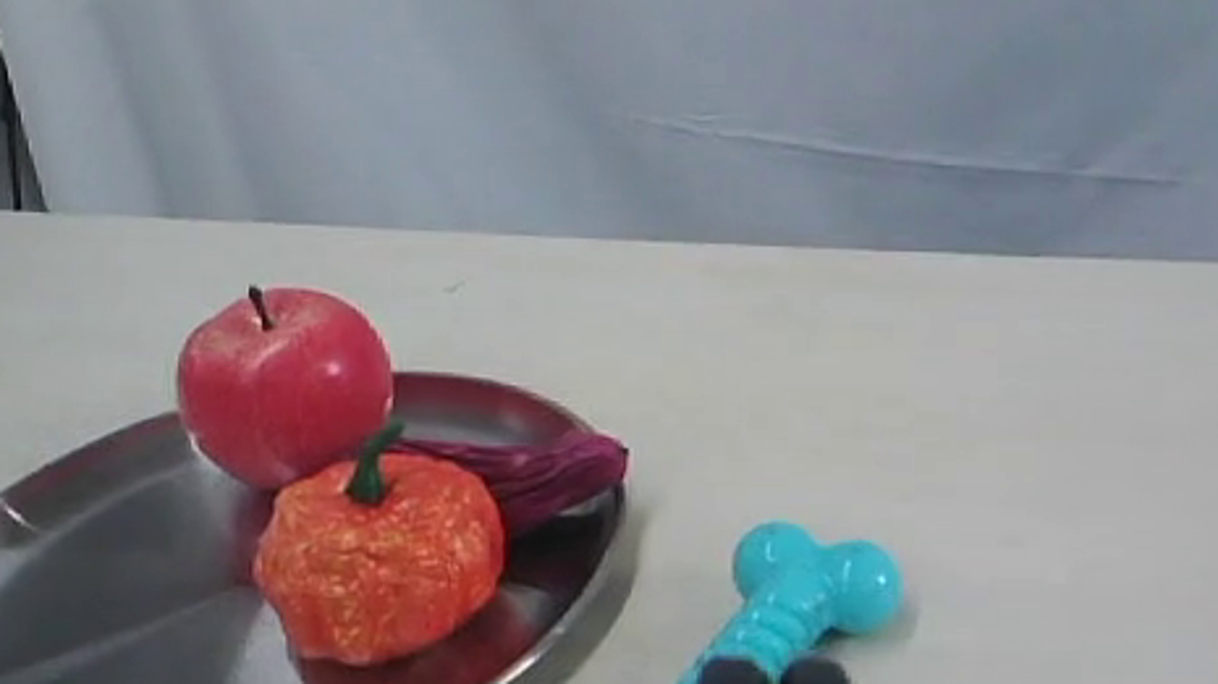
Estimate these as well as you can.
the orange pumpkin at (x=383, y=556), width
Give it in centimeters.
7.8 centimeters

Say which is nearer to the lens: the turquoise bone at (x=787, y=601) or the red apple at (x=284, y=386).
The turquoise bone

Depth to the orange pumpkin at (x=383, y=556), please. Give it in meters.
0.408 meters

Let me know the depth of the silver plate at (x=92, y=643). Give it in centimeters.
45.1 centimeters

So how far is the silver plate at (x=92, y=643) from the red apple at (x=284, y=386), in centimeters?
11.1 centimeters

